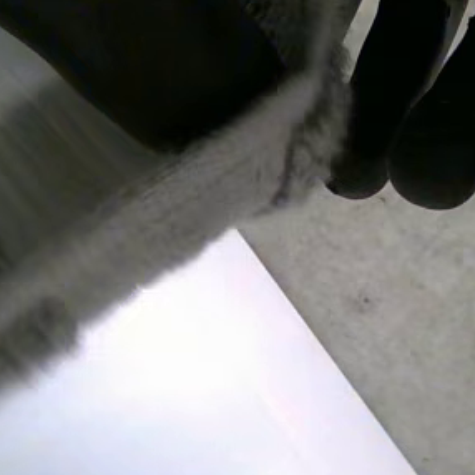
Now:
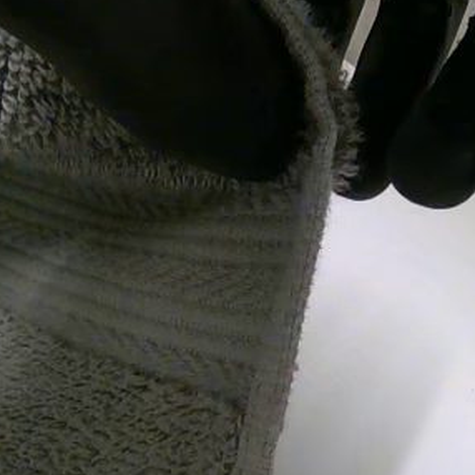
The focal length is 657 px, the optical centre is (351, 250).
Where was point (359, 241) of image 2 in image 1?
out of view
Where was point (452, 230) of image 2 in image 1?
out of view
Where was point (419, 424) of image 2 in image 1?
out of view
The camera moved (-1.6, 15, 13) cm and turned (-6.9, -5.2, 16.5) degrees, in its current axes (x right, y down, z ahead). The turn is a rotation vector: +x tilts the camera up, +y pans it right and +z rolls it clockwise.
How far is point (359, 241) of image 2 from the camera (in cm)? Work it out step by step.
In image 1: out of view, so can't triangulate
Depth: about 40.2 cm
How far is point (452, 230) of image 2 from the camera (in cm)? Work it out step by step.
In image 1: out of view, so can't triangulate
Depth: about 48.7 cm
